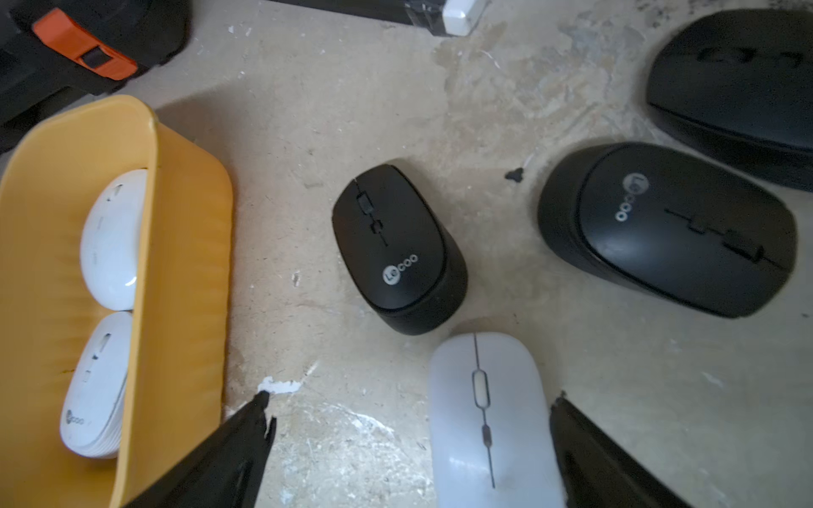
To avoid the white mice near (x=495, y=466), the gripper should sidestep left.
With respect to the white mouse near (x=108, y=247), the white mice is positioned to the right in the frame.
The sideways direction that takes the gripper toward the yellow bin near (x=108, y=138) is left.
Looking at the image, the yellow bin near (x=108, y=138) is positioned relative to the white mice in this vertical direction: up.
